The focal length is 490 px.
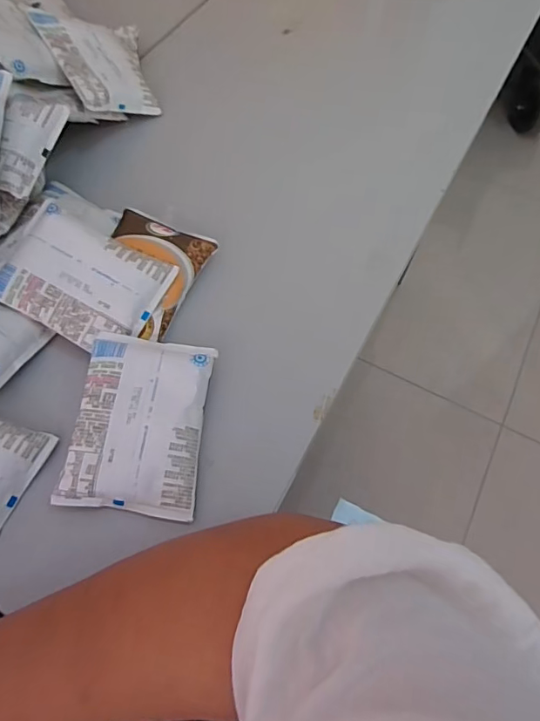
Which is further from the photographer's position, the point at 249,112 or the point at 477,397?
the point at 477,397

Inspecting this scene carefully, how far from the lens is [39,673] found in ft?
0.789

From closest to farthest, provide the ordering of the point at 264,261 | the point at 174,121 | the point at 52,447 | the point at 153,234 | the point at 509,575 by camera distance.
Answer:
the point at 52,447, the point at 153,234, the point at 264,261, the point at 174,121, the point at 509,575

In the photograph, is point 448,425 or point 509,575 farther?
point 448,425

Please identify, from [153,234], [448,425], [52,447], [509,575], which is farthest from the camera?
[448,425]

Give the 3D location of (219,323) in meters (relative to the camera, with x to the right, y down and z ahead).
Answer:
(-0.045, -0.033, 0.432)

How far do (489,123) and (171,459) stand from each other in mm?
1710

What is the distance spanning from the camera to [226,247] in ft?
1.596

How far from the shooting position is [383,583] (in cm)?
25.4

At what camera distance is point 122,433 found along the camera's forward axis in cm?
35.5

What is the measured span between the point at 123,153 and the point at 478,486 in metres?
1.026

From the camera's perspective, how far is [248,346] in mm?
421

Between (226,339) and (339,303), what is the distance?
0.108 m

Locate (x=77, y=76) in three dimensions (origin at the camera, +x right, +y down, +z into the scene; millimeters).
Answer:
(-191, -282, 484)

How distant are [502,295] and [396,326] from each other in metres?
0.366

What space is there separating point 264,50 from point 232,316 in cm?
38.9

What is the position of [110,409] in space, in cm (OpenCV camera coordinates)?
(-11.8, 3.6, 36.1)

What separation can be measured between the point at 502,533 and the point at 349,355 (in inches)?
34.99

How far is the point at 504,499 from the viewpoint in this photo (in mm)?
1128

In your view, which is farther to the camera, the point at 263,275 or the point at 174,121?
the point at 174,121

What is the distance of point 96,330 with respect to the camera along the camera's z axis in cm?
39.4

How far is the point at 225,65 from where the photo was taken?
59.5 centimetres

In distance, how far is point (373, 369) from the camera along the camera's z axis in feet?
4.256
